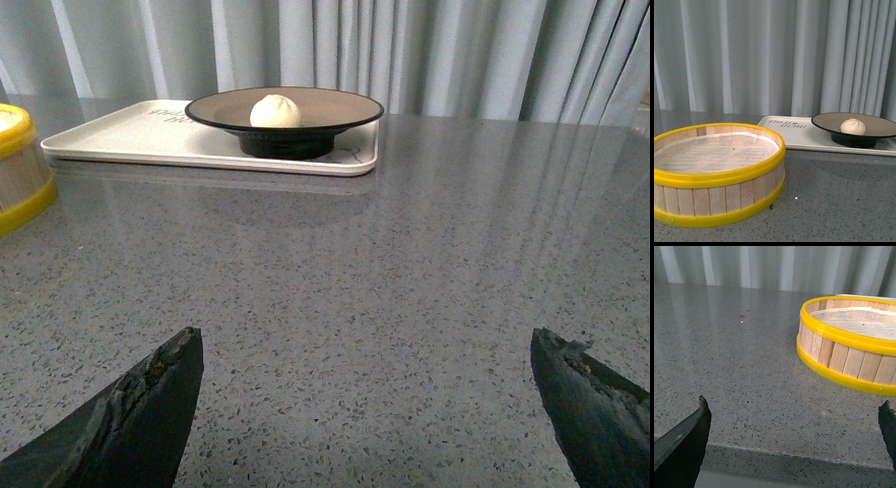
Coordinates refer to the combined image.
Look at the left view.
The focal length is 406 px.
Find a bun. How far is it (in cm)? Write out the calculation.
Pixel: (273, 108)
Endpoints: (251, 111), (301, 111)
Size in pixels = 301 - 251 = 50 px
True size ≈ 5.4 cm
Depth = focal length · true size / size in pixels = 406 · 5.4 / 50 = 43.8 cm
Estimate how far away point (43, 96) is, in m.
0.754
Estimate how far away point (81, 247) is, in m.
0.286
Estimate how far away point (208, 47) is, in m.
0.672
